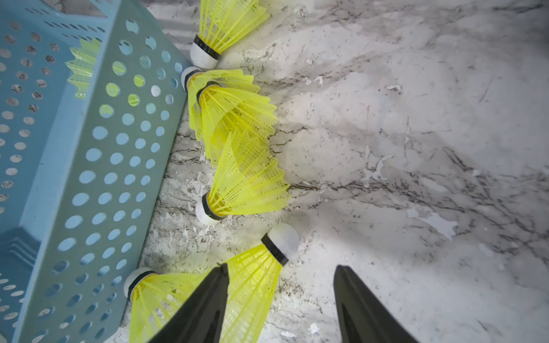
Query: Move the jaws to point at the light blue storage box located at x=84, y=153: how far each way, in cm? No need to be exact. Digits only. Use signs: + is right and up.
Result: -13, 4
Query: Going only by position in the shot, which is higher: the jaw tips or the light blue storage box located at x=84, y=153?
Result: the light blue storage box located at x=84, y=153
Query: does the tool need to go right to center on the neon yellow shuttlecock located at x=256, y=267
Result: nope
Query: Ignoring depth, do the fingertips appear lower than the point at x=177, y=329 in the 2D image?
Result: nope
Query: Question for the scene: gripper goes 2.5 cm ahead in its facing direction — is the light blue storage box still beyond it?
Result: yep
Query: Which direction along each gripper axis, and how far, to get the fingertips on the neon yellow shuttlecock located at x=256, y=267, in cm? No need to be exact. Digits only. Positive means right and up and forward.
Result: -1, -3, 3
